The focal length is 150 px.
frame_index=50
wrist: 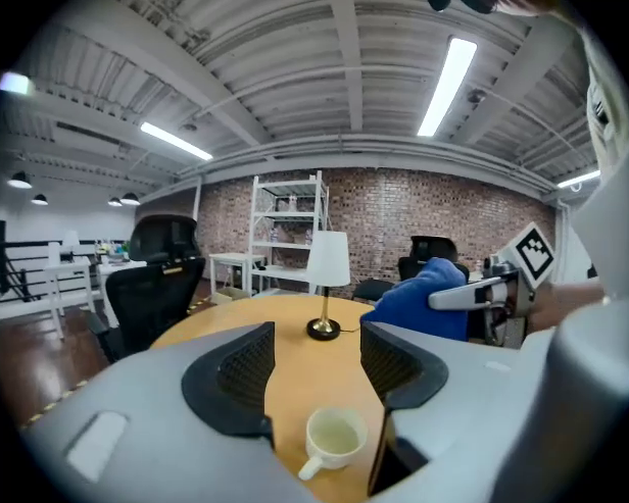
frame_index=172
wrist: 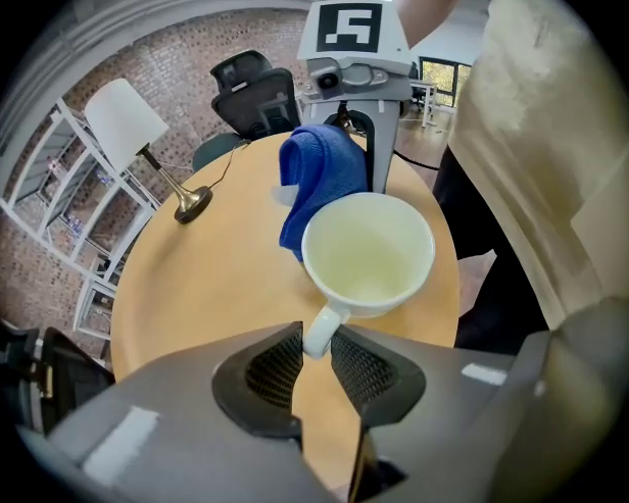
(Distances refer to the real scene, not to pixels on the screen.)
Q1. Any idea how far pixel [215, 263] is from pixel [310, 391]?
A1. 0.24 m

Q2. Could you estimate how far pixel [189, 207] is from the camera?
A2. 0.33 m

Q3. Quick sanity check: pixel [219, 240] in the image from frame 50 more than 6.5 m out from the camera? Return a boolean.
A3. false

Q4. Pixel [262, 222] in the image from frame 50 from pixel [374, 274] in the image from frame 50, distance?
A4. 2.08 m

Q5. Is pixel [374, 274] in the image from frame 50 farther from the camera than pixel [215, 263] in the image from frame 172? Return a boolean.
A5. true

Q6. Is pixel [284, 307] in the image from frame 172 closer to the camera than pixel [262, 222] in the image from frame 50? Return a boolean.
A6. true

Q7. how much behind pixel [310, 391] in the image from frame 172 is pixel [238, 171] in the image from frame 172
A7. 0.29 m

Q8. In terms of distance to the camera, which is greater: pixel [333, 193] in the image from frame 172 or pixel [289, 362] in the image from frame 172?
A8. pixel [333, 193] in the image from frame 172

